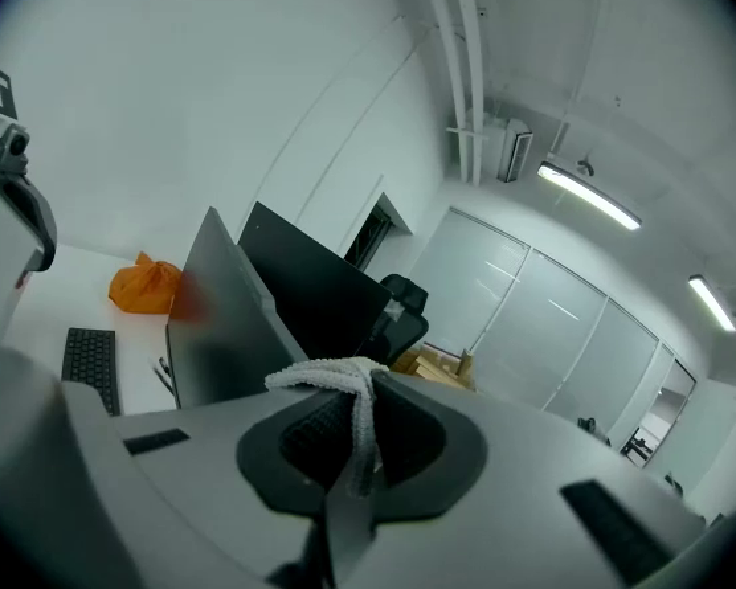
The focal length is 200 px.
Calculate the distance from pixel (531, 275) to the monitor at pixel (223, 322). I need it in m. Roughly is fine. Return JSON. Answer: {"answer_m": 2.8}
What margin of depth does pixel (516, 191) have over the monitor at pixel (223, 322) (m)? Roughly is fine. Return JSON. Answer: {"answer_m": 1.9}
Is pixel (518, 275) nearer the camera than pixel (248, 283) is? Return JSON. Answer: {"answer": false}
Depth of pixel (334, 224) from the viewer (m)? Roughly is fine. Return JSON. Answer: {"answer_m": 1.4}
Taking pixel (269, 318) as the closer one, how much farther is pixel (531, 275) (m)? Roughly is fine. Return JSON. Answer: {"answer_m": 1.8}
